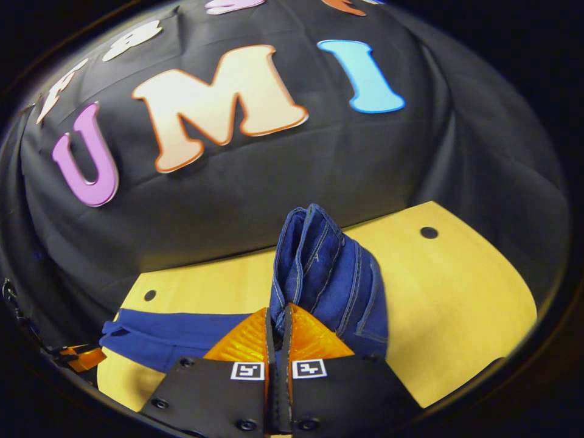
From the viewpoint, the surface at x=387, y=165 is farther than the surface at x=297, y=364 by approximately 42.3cm.
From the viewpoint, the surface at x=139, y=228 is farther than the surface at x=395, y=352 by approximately 23.6cm.
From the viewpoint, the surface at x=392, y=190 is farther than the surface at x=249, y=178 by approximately 8.2cm.
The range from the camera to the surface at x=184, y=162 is 40.0cm.
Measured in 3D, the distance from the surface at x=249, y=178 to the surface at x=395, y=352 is 51.0cm.
